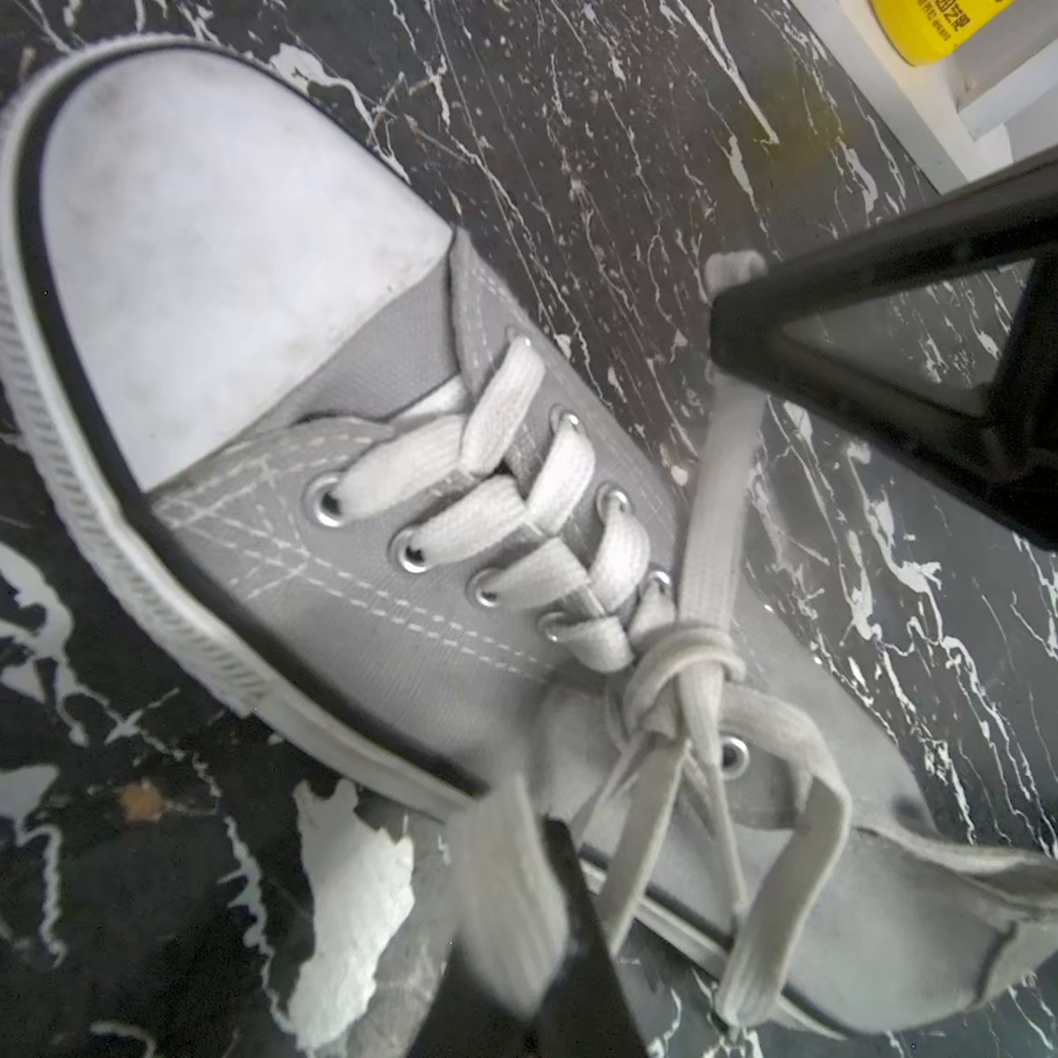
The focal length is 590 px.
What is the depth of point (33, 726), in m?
0.092
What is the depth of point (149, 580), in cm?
8.8
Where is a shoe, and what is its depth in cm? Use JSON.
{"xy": [353, 494], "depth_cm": 9.4}
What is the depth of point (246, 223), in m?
0.090
